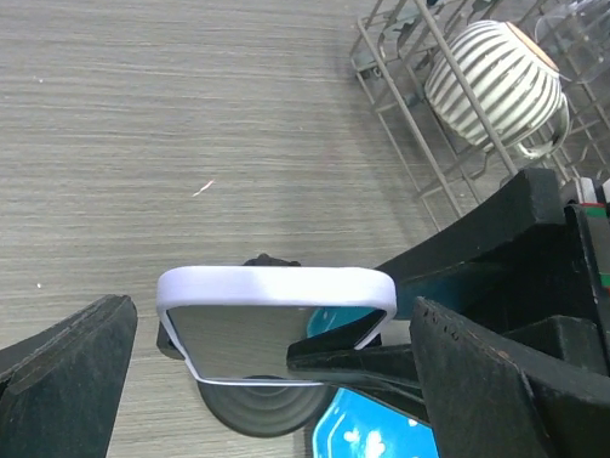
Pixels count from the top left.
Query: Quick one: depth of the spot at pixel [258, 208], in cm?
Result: Roughly 43.4 cm from the viewpoint.
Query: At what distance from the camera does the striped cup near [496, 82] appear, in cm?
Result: 38.2 cm or so.
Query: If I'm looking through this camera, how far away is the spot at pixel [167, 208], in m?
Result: It's about 0.415 m away.
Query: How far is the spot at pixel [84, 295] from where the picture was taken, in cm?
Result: About 37.8 cm.
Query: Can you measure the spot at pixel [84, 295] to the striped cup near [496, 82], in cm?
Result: It comes to 37.0 cm.
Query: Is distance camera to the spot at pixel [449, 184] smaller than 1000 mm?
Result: Yes
